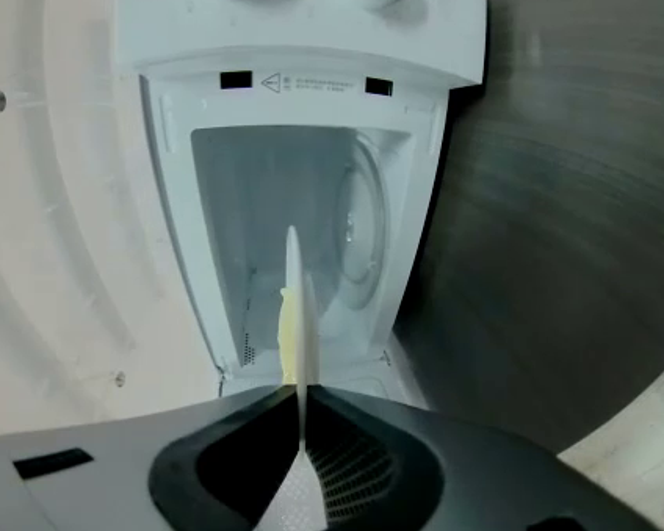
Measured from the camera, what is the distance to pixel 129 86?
307.3 cm

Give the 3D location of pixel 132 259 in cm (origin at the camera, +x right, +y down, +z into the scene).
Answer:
(-398.5, -16.0, 380.9)

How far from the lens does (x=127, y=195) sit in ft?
11.811

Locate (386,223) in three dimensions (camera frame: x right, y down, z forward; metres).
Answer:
(0.059, -0.046, 0.258)

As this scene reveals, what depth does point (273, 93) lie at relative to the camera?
0.471 ft

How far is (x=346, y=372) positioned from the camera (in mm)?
321

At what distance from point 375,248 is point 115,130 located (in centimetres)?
540.5

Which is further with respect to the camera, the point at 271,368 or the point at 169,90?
the point at 271,368

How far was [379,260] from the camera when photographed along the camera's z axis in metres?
0.280

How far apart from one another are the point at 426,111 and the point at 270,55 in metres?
0.132

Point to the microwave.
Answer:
[299, 32]

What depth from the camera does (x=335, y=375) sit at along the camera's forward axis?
31.6 cm

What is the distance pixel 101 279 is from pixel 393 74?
4.757 metres

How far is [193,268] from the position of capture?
199 mm

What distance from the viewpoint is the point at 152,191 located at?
4.440 metres

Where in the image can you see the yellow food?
(284,329)

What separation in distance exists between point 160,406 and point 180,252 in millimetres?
4418

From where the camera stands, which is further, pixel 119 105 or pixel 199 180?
pixel 119 105

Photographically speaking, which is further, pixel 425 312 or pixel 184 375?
pixel 184 375
